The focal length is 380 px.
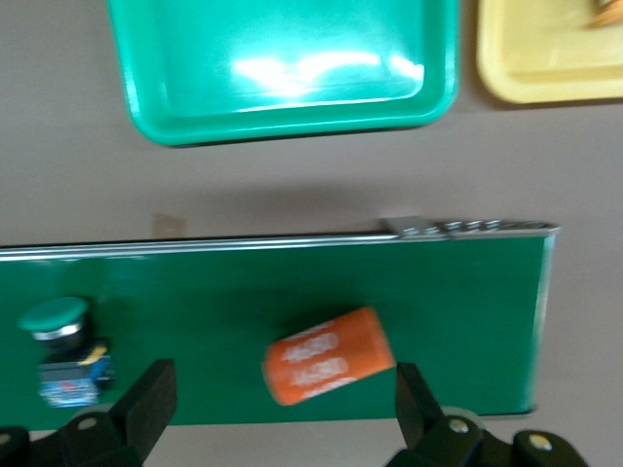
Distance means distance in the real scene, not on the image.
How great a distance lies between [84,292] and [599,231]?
17.02 inches

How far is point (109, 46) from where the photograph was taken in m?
0.299

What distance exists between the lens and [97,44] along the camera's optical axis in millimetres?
299

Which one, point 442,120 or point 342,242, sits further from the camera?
point 442,120

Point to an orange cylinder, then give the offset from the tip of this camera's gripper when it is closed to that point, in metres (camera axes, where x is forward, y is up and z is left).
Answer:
(329,354), offset (0.074, -0.016, -0.021)

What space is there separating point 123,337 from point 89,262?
0.206ft

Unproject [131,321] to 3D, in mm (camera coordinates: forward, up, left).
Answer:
(283, -65, 138)

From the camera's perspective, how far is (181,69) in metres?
0.303

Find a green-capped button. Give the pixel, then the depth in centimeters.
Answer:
(59, 350), 25.8 centimeters

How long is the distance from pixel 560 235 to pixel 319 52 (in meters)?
0.264

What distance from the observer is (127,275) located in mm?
274

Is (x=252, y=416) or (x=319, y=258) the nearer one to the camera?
(x=319, y=258)

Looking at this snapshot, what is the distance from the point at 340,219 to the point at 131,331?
190 millimetres

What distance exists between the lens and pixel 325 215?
1.093 ft

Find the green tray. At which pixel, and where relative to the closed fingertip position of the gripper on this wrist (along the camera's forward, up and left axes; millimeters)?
[281, 69], offset (139, 193, 15)

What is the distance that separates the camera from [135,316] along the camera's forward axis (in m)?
0.282

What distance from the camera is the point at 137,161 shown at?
322mm

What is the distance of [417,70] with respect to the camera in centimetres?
30.1

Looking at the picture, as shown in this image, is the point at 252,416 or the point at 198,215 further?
the point at 198,215

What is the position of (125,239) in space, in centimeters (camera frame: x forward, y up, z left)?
(34.1, -0.4, 17.2)
